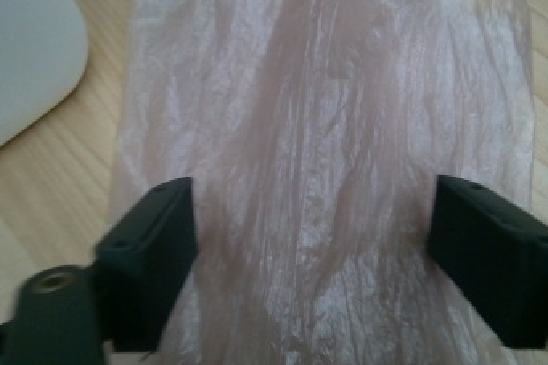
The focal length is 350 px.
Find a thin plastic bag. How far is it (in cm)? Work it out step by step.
Position in the image: (327, 140)
Edge pixels: (114, 172), (531, 172)
Size in the image = 531 - 114 = 417 px
True size ≈ 13.2 cm
Distance = focal length × true size / size in the image = 350 × 13.2 / 417 = 11.1 cm
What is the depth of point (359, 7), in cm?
12.4
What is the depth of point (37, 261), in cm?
10.4
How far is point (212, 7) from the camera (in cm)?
12.5
